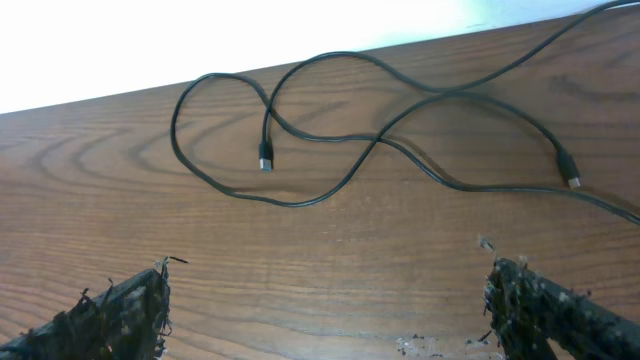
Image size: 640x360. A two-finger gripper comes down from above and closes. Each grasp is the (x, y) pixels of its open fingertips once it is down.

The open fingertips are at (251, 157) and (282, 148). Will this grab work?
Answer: Yes

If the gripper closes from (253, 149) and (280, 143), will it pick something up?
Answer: Yes

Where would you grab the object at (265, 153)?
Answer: [[254, 146], [278, 141]]

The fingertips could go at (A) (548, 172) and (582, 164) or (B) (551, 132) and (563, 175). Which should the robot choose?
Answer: A

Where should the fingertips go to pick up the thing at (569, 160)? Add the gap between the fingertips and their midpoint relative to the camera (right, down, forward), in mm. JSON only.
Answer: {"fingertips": [[542, 172], [588, 162]], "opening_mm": 35, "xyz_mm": [214, -10, 278]}

